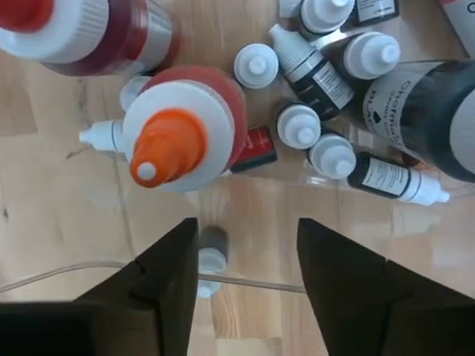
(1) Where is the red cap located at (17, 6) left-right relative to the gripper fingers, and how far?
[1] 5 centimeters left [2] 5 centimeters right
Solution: [1]
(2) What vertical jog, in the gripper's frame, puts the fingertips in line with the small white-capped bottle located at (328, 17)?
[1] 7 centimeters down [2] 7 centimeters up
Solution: [2]
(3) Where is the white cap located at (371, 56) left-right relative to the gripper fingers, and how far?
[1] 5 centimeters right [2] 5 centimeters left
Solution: [1]
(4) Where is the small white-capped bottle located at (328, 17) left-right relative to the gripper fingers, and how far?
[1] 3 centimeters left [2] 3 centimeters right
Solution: [2]
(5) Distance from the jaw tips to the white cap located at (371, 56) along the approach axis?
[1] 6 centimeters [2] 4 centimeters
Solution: [2]
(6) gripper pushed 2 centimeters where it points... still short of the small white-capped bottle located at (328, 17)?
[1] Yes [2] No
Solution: [1]
